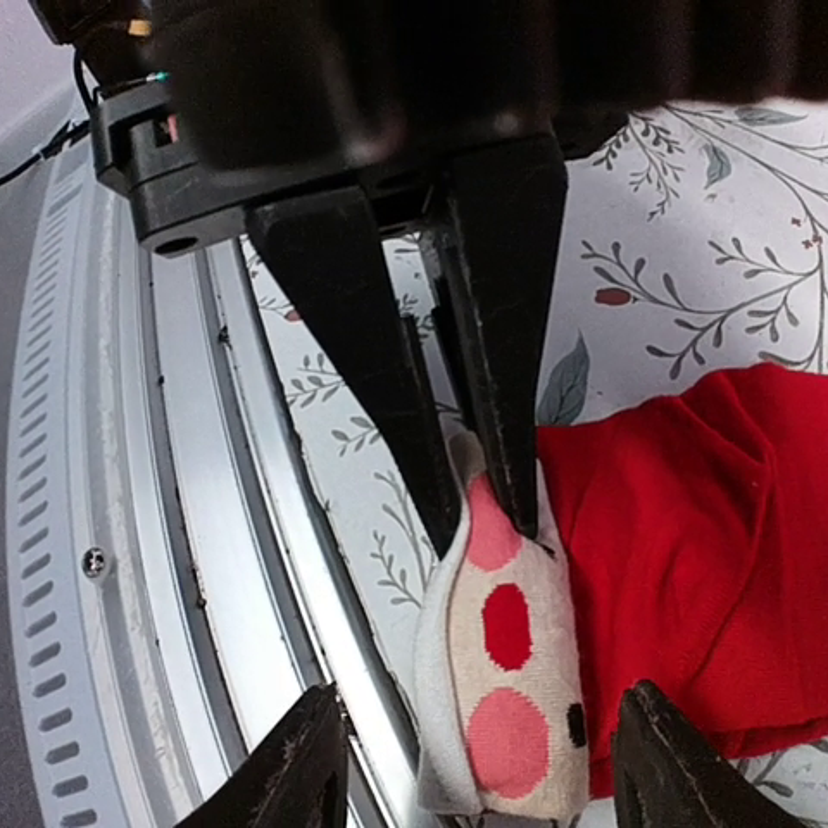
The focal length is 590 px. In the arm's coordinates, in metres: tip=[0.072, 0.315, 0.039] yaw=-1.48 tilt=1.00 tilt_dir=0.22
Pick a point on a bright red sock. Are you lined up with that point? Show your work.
Bright red sock: pixel (792, 544)
Going straight down, the gripper lands at: (483, 711)
Offset right in the picture: about 0.067 m
Offset up in the picture: about 0.029 m
Picture right, in the arm's axes = (cos(yaw), sin(yaw)) = (cos(-1.48), sin(-1.48)) = (0.091, -0.996)
Picture up, in the arm's axes = (-sin(yaw), cos(yaw)) = (0.996, 0.091)
Move = offset right * picture right + offset up * picture up = 0.067 * (0.091, -0.996) + 0.029 * (0.996, 0.091) = (0.035, -0.064) m
Goal = tip + move = (0.072, 0.315) + (0.035, -0.064) = (0.107, 0.251) m
Distance to move = sqrt(0.035^2 + (-0.064)^2) = 0.073 m
Lined up (within 0.02 m)? 0.073 >= 0.02, so no
